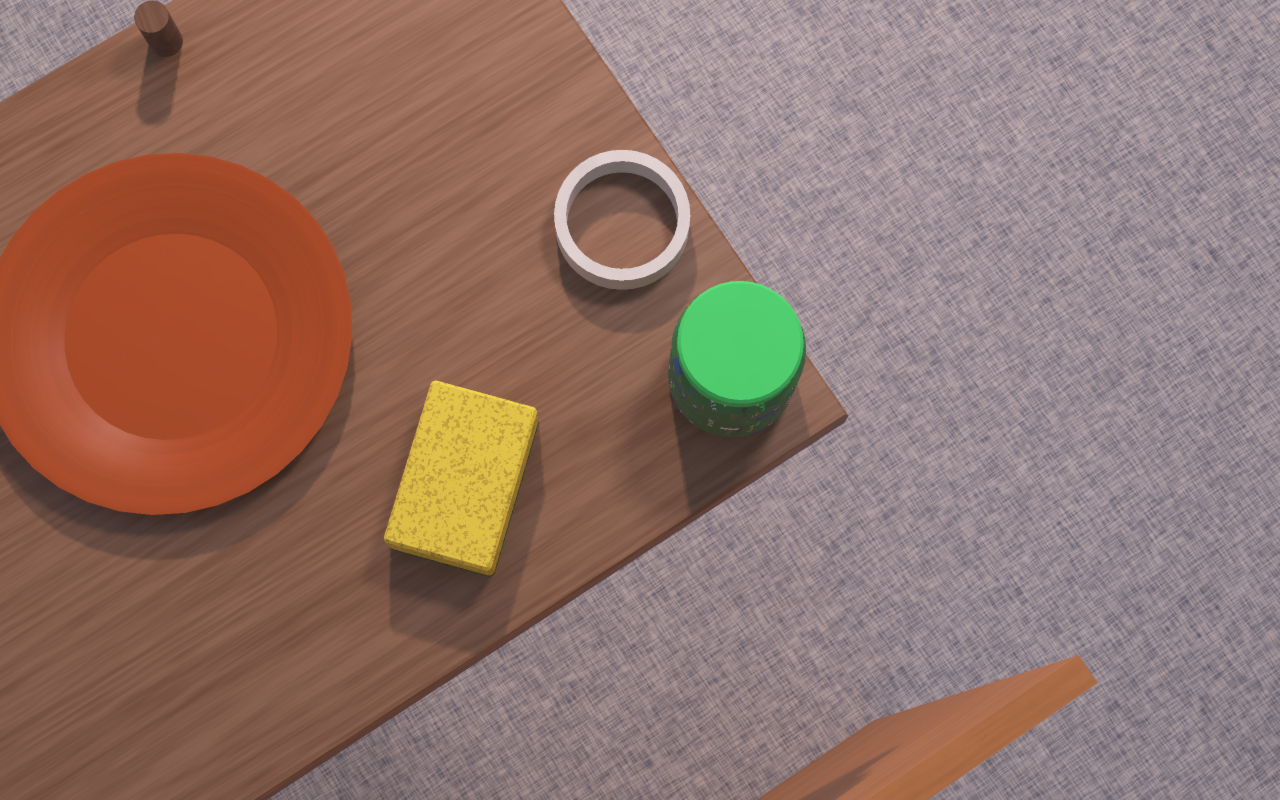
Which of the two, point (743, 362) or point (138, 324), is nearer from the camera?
point (743, 362)

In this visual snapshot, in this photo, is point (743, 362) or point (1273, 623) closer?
point (743, 362)

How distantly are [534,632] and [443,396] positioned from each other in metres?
0.88

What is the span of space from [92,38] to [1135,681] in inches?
54.63

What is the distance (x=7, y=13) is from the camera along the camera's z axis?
224.5 cm

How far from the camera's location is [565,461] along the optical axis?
4.250 feet

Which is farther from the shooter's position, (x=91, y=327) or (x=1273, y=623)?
(x=1273, y=623)

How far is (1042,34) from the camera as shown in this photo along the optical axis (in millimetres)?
2256

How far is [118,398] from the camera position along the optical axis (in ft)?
4.25

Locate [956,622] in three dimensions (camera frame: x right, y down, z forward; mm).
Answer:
(347, 244, 2115)

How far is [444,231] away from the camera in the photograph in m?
1.33

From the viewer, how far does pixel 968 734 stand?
1159mm

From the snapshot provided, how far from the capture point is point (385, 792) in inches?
81.50

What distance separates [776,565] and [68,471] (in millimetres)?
1011

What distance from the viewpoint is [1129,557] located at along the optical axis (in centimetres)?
213.2

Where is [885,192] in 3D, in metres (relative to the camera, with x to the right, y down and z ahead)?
(0.281, -0.238, 2.214)

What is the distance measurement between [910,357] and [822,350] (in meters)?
0.10
